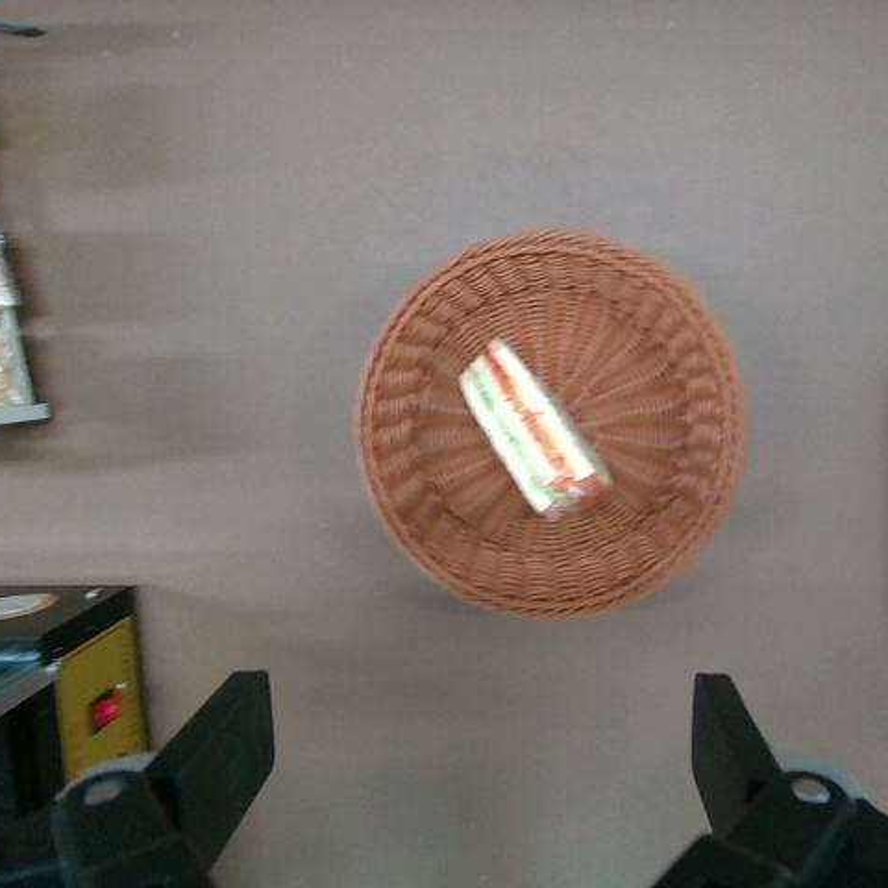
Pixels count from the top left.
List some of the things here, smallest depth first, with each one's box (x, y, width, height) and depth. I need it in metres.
1. plastic-wrapped bread: [459, 340, 151, 180], 0.488 m
2. brown wicker basket: [357, 229, 389, 389], 0.576 m

